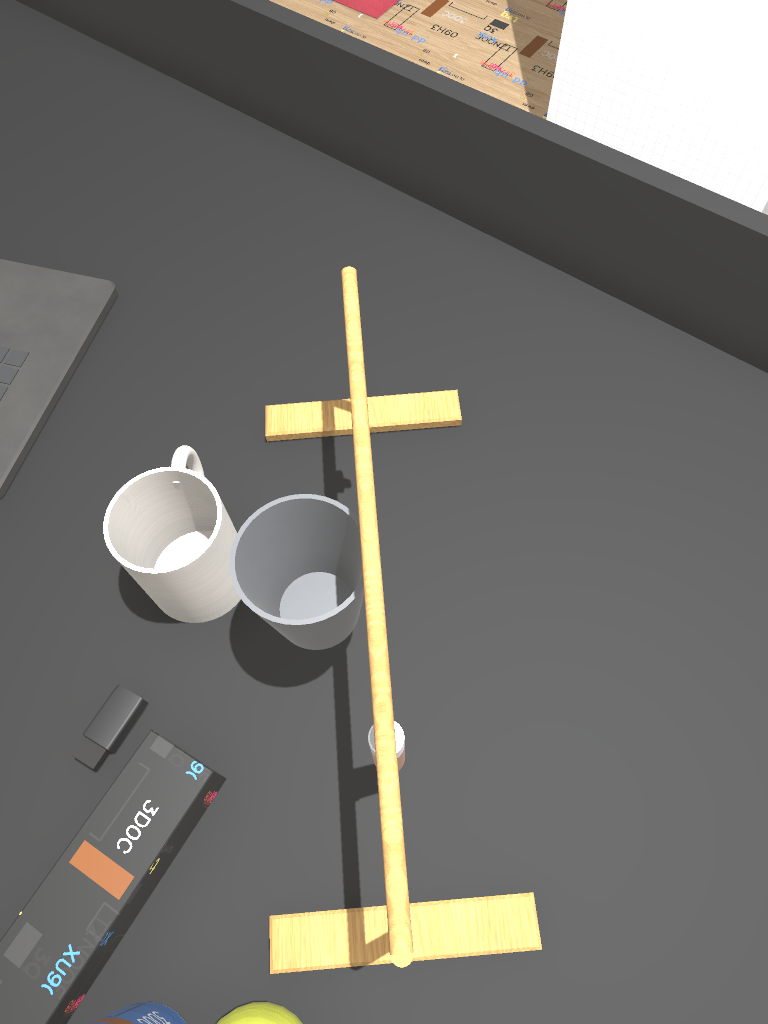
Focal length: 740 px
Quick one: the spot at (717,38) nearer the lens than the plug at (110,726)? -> No.
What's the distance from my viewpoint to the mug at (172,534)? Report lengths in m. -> 0.562
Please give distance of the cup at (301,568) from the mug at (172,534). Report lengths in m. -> 0.122
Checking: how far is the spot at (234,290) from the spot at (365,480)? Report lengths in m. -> 0.369
